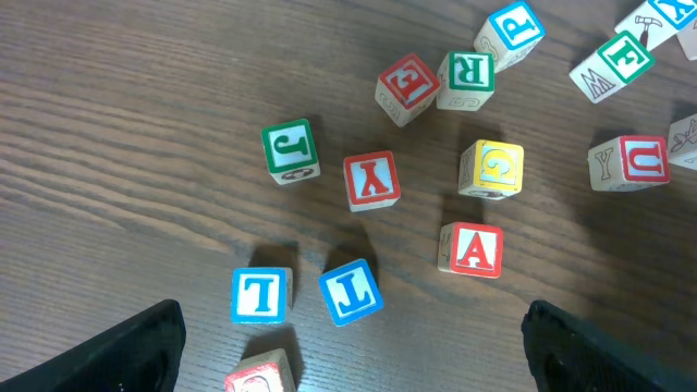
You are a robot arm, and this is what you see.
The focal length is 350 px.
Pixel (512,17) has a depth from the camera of 234 millimeters.
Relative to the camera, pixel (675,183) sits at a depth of 249 millimeters.
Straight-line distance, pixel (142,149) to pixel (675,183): 377 millimeters.
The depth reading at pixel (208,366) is 221 millimeters.
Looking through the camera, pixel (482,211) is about 242 millimeters away.
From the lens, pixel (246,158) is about 245 millimeters away.
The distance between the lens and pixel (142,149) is 244 millimeters.
